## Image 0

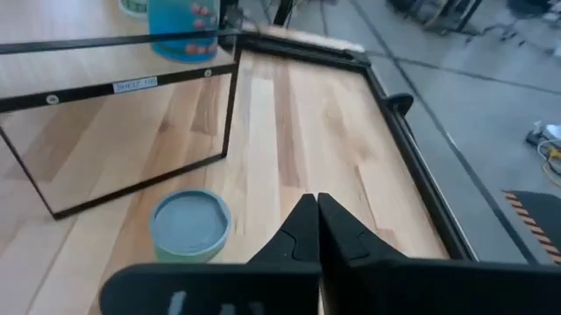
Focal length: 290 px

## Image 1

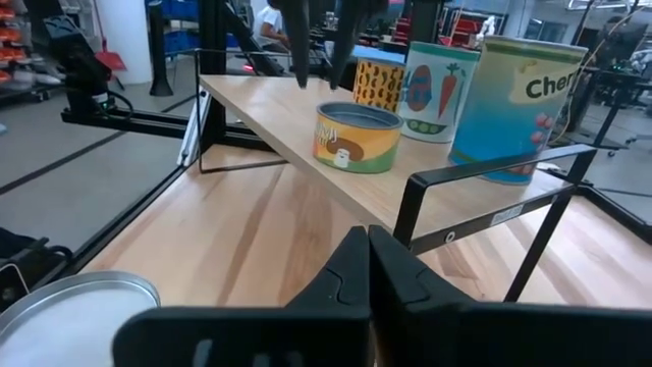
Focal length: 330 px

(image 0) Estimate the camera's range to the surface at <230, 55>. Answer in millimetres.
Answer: 299
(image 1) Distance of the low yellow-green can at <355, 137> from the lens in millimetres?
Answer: 220
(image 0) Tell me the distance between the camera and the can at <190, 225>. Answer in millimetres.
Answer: 237
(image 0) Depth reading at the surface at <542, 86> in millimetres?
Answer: 3627
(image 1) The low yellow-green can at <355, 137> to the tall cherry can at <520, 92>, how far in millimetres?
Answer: 118
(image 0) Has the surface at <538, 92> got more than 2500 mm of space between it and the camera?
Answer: yes
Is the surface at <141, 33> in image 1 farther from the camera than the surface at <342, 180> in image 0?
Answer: yes
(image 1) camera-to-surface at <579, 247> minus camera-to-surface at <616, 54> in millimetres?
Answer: -3530
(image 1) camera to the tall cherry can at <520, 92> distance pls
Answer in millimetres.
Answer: 223
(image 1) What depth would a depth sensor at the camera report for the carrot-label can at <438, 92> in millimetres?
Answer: 300
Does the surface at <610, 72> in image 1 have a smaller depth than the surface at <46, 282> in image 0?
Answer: no
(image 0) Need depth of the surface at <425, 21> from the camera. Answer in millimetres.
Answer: 4240
